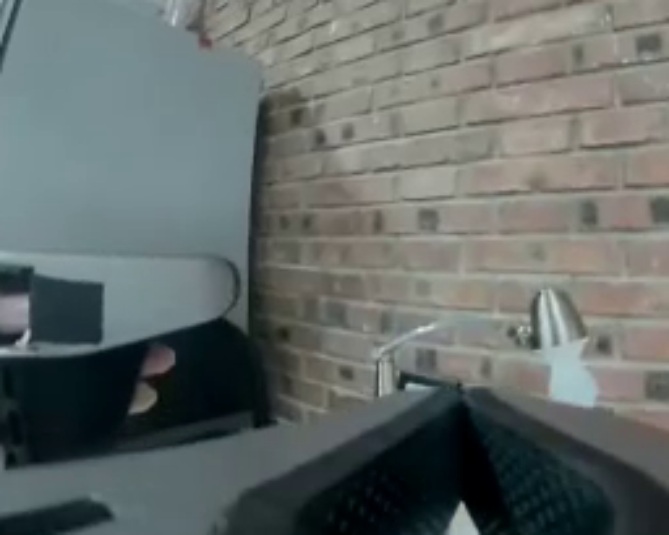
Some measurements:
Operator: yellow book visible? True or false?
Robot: false
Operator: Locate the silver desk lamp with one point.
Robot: [552, 319]
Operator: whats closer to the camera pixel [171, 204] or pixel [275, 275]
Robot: pixel [171, 204]
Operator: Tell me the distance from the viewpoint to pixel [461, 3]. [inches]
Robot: 22 inches
